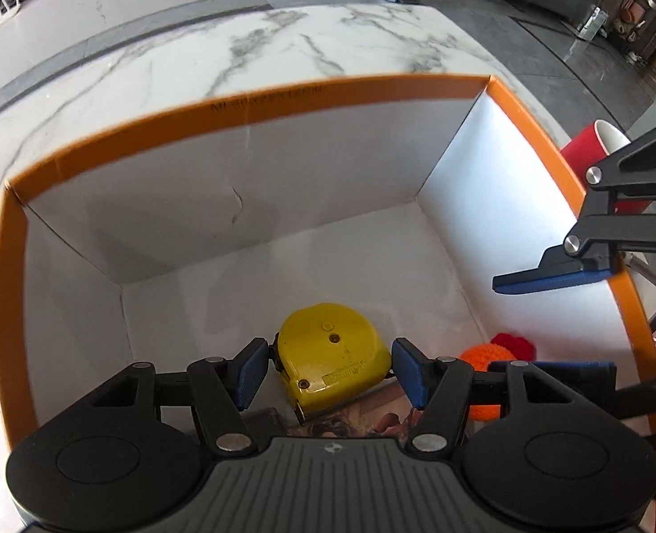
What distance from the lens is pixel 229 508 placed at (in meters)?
0.041

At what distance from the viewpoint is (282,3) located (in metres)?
0.991

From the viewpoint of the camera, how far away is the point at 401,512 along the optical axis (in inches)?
1.61

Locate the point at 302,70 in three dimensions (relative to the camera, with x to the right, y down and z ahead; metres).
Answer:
(-0.023, -0.175, 0.259)

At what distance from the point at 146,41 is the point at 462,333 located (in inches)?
16.18

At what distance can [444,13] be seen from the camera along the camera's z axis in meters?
1.159

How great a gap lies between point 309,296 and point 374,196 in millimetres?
68

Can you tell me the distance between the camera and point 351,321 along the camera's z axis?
135mm

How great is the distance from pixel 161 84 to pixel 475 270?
293 millimetres

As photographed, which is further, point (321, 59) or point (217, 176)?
point (321, 59)

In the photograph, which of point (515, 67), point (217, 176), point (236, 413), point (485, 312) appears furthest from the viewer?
point (515, 67)

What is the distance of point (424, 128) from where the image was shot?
0.141m

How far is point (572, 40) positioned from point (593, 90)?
849 millimetres

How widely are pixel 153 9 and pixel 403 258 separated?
4.779 ft

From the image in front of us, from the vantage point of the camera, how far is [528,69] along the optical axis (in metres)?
1.082

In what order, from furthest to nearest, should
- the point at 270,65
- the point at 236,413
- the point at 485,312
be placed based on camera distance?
the point at 270,65 > the point at 485,312 > the point at 236,413

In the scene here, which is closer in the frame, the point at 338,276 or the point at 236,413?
the point at 236,413

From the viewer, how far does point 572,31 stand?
1653 millimetres

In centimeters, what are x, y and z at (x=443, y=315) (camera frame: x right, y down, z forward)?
(6.8, 2.9, 18.6)

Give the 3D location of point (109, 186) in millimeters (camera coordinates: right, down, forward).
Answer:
(-78, -28, 98)

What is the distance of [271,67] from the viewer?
0.257 meters

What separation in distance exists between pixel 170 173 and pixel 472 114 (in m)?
0.135

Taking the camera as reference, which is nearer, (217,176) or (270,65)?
(217,176)
